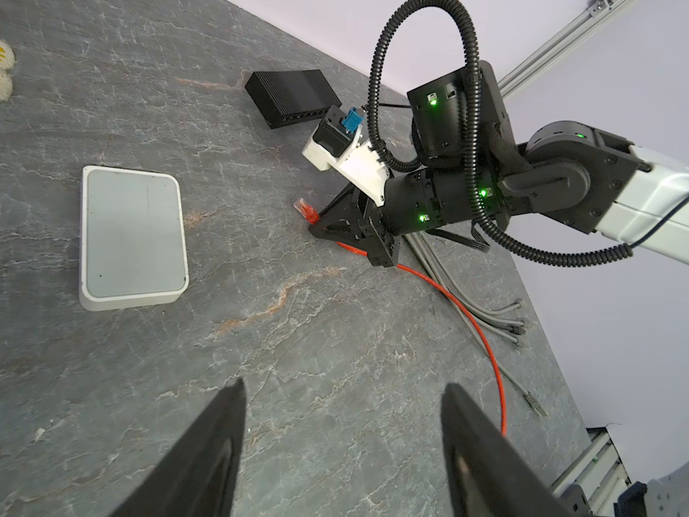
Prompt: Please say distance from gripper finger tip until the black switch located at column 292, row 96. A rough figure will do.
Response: From the end effector fingertips to the black switch located at column 292, row 96 it is 42 cm.

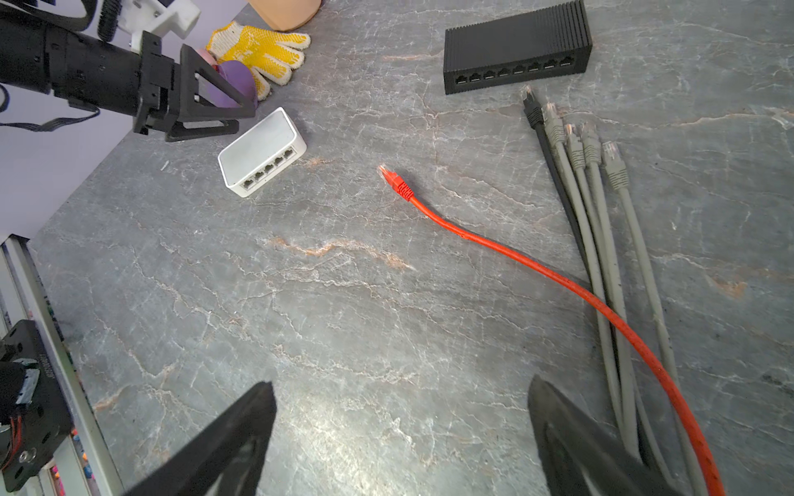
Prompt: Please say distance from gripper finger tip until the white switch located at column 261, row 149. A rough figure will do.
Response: From the end effector fingertips to the white switch located at column 261, row 149 it is 33 cm.

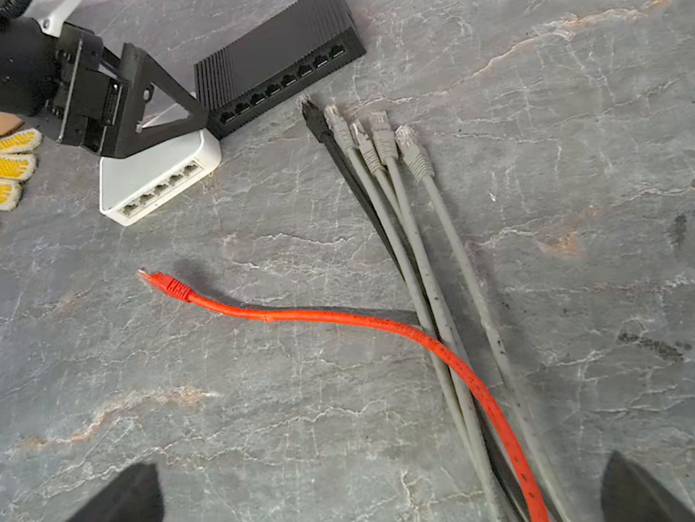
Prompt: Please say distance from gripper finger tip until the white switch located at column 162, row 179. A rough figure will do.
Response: From the end effector fingertips to the white switch located at column 162, row 179 it is 34 cm.

